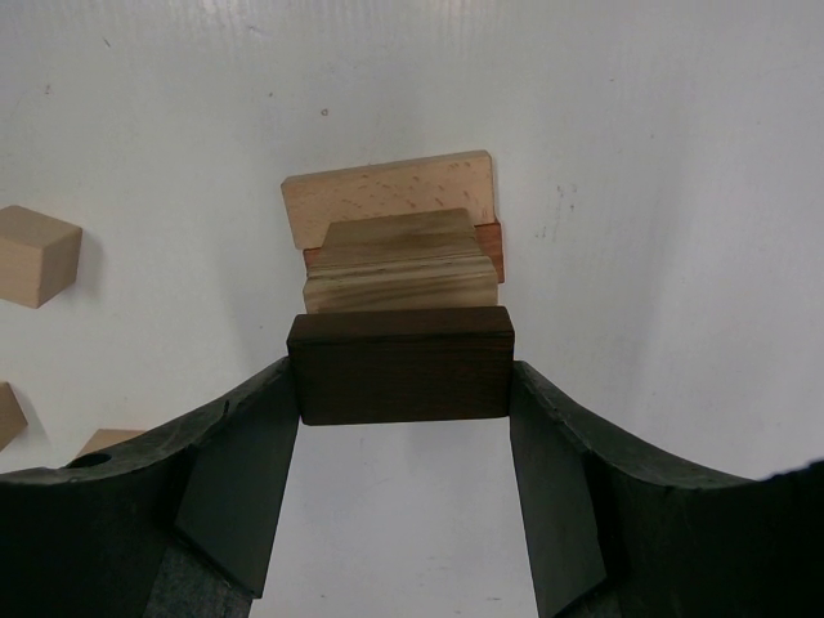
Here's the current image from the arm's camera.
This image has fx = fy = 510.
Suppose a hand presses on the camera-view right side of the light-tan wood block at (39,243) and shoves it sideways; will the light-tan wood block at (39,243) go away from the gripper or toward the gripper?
Away from the gripper

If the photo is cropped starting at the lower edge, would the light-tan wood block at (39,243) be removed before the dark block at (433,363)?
No

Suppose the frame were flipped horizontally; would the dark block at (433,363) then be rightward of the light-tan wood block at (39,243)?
No

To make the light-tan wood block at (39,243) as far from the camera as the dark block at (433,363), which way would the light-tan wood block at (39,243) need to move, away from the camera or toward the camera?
Toward the camera

